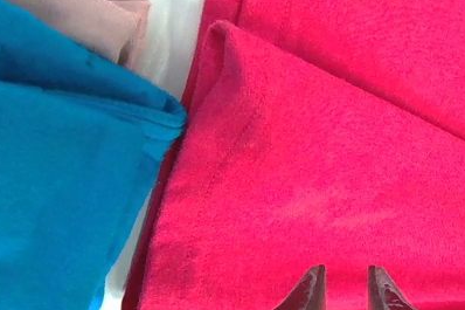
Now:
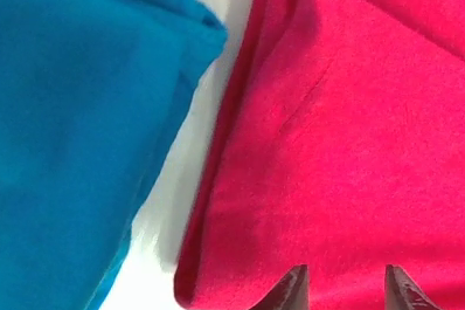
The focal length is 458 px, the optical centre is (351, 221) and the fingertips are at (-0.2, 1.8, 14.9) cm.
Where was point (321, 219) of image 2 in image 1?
[262, 248]
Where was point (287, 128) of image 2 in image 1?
[224, 166]
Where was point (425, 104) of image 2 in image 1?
[357, 143]
